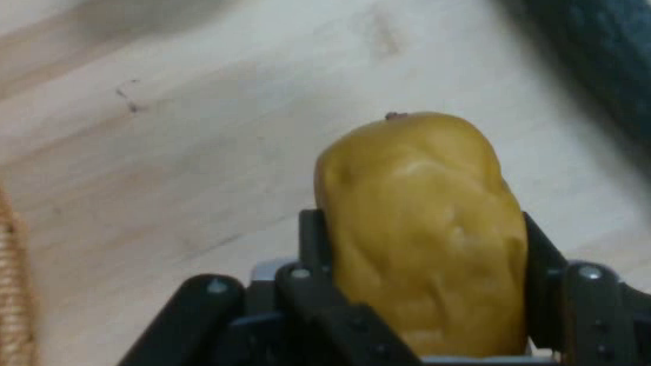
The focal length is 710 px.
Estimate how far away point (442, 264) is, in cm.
15.0
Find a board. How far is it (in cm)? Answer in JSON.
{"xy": [271, 93], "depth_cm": 27.7}
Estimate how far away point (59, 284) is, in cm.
27.1
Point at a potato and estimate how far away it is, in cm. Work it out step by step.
Position in the image: (425, 231)
Opposite edges: (331, 241), (526, 231)
Span in pixels = sqrt((526 - 331)^2 + (241 - 231)^2) = 195 px
True span ≈ 4.3 cm
Depth = focal length * true span / span in pixels = 710 * 4.3 / 195 = 15.7 cm
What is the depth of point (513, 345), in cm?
14.9
